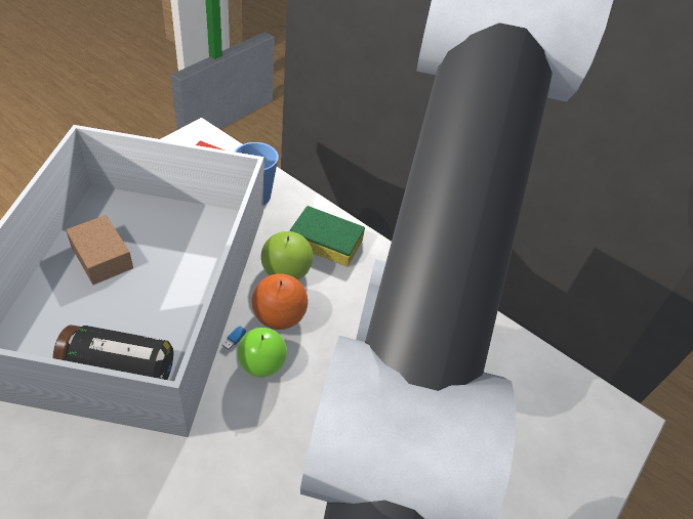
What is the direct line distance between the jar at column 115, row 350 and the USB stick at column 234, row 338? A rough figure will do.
16 centimeters.

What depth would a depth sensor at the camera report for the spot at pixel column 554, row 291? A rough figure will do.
114 centimeters.

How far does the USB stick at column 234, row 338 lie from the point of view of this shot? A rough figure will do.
81 centimeters.

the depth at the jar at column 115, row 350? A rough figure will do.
71 centimeters.

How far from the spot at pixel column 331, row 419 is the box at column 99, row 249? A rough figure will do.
62 centimeters.

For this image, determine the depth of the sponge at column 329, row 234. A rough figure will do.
93 centimeters.

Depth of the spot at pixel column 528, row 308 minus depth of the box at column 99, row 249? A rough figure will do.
37 centimeters.

